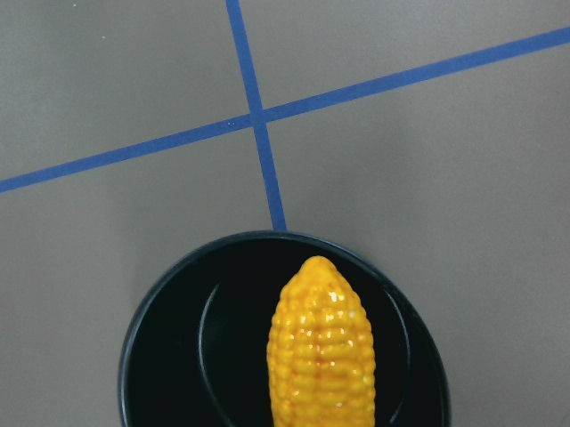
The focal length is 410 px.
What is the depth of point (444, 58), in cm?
27.8
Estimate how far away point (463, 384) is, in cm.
27.2
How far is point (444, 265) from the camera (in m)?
0.276
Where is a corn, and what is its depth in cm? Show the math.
Location: (321, 365)
Endpoints: (268, 341), (372, 341)
Size in the image = 372 - 268 = 104 px
Real size ≈ 4.2 cm
Distance from the camera = focal length · real size / size in the image = 410 · 4.2 / 104 = 16.6 cm
